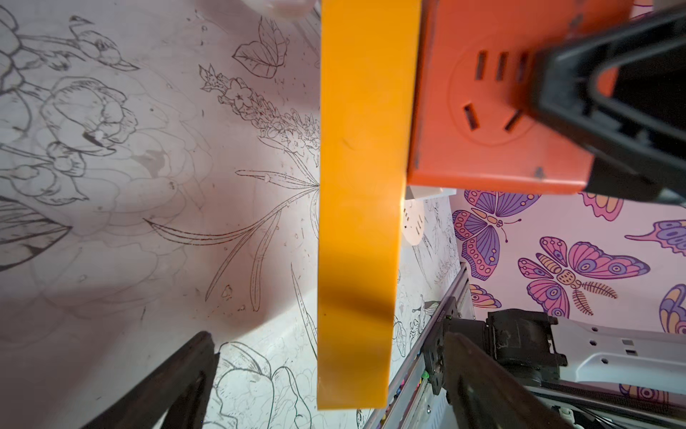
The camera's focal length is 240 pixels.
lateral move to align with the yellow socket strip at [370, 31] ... 0.4 inches right
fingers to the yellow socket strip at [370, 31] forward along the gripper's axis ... 0.7 inches
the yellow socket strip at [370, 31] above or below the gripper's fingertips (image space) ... above
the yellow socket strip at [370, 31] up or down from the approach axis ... up
